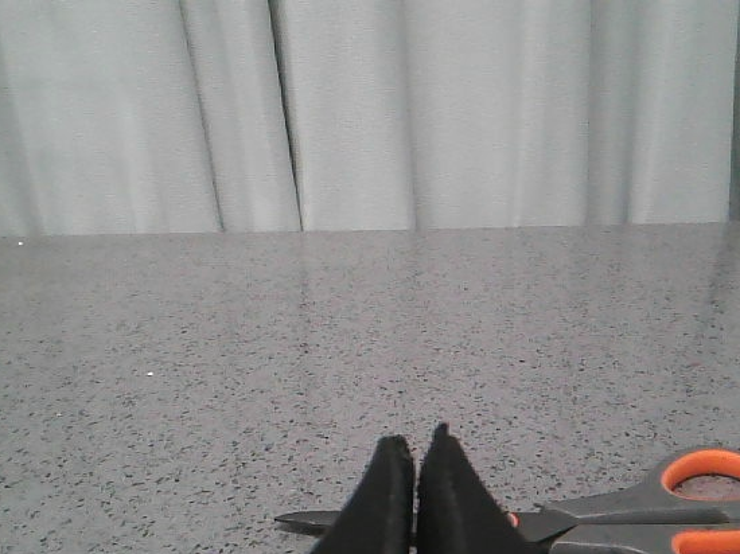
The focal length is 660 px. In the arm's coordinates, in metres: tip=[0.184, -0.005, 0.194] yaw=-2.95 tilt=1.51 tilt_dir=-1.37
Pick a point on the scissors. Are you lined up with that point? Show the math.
Scissors: at (686, 517)
Spot straight below the gripper: below the image
Offset right in the image ≈ 0.097 m
Offset up in the image ≈ 0.090 m
Image right, in the arm's axes = (cos(yaw), sin(yaw)) = (cos(-2.95), sin(-2.95)) = (-0.982, -0.190)
Image up, in the arm's axes = (-sin(yaw), cos(yaw)) = (0.190, -0.982)
Move = offset right × image right + offset up × image up = 0.097 × (-0.982, -0.190) + 0.090 × (0.190, -0.982) = (-0.078, -0.107) m
New position = tip + move = (0.184, -0.005) + (-0.078, -0.107) = (0.106, -0.112) m
Distance to move = √((-0.078)² + (-0.107)²) = 0.132 m
Lined up (within 0.02 m)? 0.132 ≥ 0.02, so no
